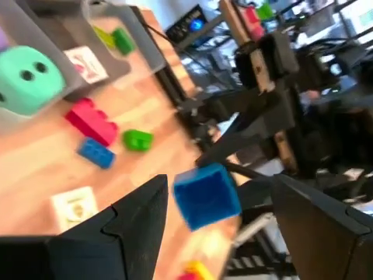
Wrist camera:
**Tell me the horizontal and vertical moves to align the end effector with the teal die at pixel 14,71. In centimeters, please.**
left: 25.8; up: 3.0

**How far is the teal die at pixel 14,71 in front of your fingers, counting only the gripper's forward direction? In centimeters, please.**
24.5

